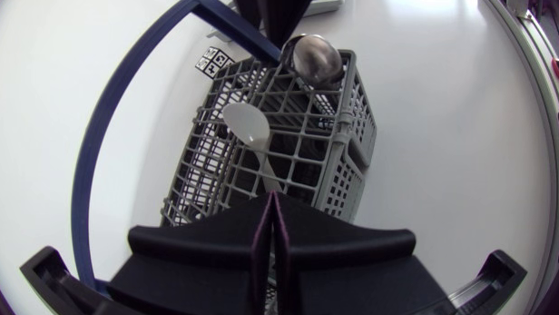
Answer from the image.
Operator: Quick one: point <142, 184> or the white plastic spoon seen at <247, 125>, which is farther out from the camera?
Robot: point <142, 184>
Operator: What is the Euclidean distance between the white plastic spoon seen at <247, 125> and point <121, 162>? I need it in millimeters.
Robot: 593
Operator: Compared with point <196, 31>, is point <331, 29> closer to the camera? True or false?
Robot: true
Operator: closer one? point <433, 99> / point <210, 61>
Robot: point <433, 99>
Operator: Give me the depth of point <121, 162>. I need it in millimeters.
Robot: 500
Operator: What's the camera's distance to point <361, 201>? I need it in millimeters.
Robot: 200
